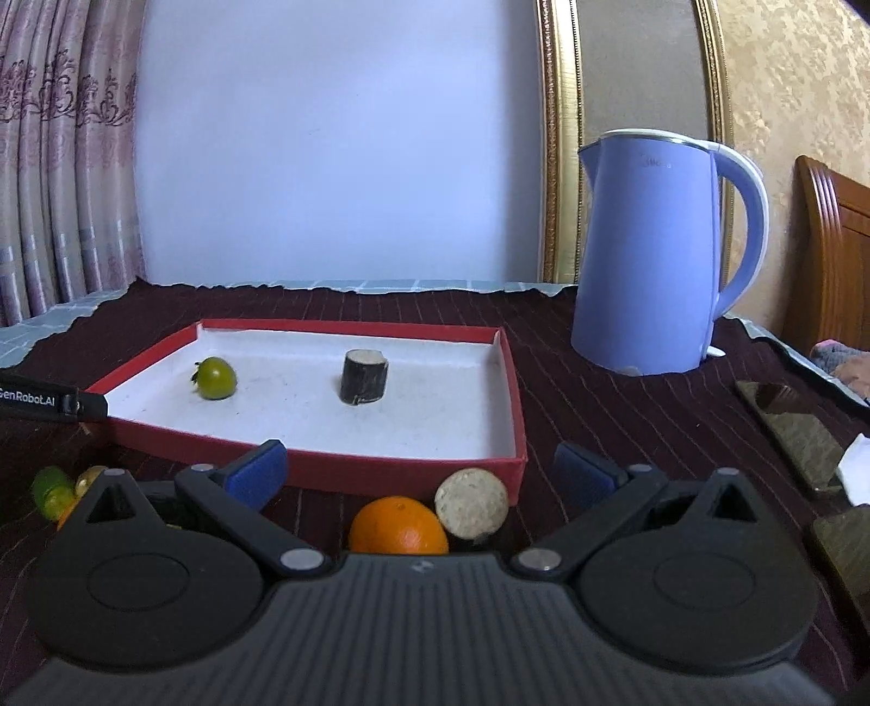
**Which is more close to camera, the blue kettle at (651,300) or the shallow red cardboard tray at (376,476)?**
shallow red cardboard tray

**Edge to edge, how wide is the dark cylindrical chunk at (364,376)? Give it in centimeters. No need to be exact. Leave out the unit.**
3

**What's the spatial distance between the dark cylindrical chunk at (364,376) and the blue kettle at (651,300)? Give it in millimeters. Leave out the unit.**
256

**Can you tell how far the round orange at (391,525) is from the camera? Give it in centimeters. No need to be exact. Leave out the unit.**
15

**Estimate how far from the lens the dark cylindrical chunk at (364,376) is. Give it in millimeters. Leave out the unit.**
288

